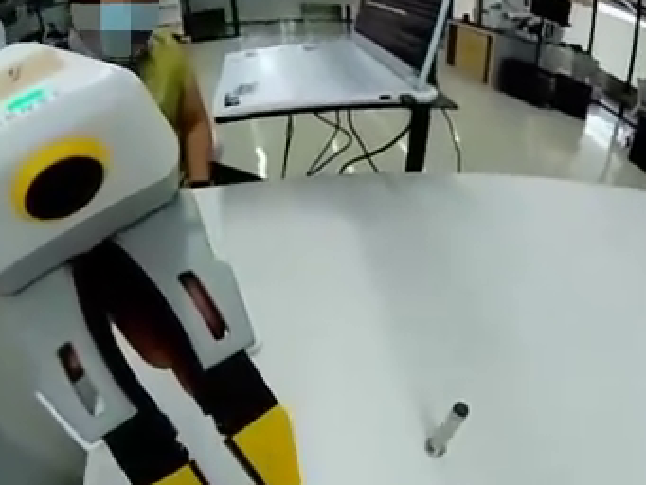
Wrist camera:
### Determine whether pixel column 527, row 88 or pixel column 315, row 2 is closer to the camera.
1) pixel column 315, row 2
2) pixel column 527, row 88
2) pixel column 527, row 88

### How far is pixel column 53, row 233 from me, looking through this camera?
1) 201 millimeters
2) 98 millimeters
3) 415 millimeters
4) 47 millimeters
2) 98 millimeters

### From the camera, how far is pixel column 497, row 27?
1) 4313 millimeters
2) 7127 millimeters
1) 4313 millimeters

### 210 millimeters: is pixel column 129, row 179 farther than that from the camera?
1) Yes
2) No
2) No

### Pixel column 421, row 175 is how far from the camera?
1) 609 millimeters
2) 292 millimeters
1) 609 millimeters

### how far apart pixel column 53, row 233 and pixel column 497, row 27
1) 5624 millimeters
2) 10497 millimeters
1) 5624 millimeters

### How far does the camera sit from pixel column 535, row 311?
1) 386 millimeters
2) 223 millimeters
3) 669 millimeters
4) 1159 millimeters
1) 386 millimeters

